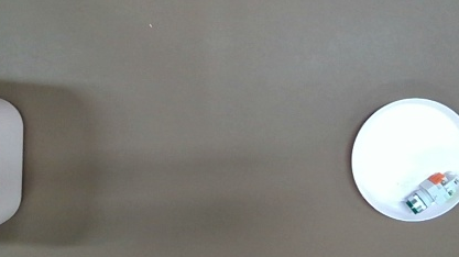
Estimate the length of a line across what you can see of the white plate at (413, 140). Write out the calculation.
Real span: about 18.3 cm
Edges: (413, 99), (413, 221)
Span in pixels = 221 - 99 = 122 px
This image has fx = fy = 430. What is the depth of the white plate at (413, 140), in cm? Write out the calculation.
Depth = focal length * real span / span in pixels = 430 * 18.3 / 122 = 64.5 cm
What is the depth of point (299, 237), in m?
0.658
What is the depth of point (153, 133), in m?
0.655
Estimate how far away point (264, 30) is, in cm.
64.1
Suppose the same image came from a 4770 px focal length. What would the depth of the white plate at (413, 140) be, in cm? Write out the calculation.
Depth = focal length * real span / span in pixels = 4770 * 18.3 / 122 = 715.5 cm
